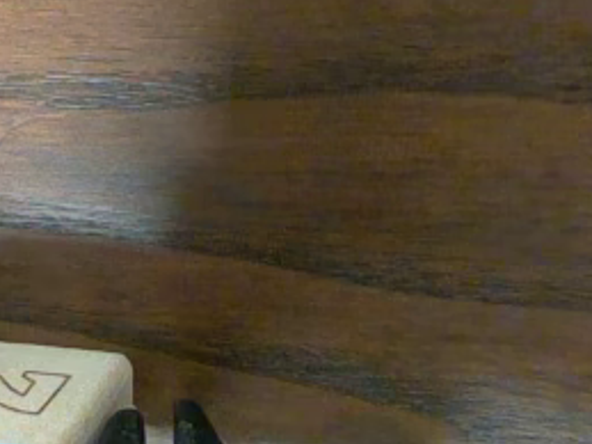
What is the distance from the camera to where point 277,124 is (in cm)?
9.6

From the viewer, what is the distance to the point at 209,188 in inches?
3.84

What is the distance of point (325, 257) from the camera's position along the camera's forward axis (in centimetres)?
9.8

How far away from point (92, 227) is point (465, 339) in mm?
50

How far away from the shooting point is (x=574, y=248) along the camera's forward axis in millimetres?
97

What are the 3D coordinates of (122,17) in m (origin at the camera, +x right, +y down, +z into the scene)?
(-0.023, -0.027, 0.094)

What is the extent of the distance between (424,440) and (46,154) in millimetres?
62

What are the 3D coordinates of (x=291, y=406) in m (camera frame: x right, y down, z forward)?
(-0.001, 0.024, 0.102)

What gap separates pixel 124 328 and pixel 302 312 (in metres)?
0.024

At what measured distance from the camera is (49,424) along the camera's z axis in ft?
0.253

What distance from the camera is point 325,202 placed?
0.319 ft

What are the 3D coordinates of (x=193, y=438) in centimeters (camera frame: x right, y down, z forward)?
(-1.1, 2.4, 8.2)

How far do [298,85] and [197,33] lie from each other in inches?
0.57

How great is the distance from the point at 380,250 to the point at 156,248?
2.9cm

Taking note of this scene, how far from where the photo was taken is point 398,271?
9.9 centimetres

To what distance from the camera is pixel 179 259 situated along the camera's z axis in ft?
0.326

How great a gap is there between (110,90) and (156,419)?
4.6cm

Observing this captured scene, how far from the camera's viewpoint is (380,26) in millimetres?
94
